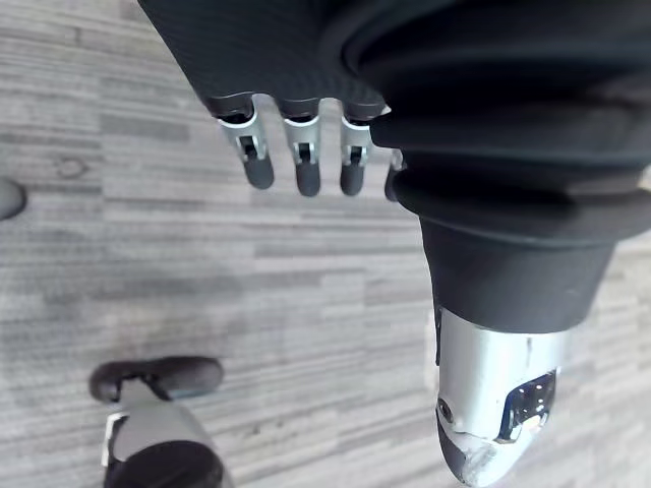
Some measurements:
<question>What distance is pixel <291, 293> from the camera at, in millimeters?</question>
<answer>Estimated at 587 millimeters.</answer>
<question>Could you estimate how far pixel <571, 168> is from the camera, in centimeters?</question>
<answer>Looks like 7 centimeters.</answer>
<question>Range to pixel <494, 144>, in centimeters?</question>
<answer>It's about 8 centimeters away.</answer>
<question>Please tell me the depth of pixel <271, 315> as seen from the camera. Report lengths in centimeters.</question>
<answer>That's 57 centimeters.</answer>
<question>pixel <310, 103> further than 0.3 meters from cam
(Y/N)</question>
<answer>N</answer>
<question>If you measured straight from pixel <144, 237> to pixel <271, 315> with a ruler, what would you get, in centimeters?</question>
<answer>25 centimeters</answer>
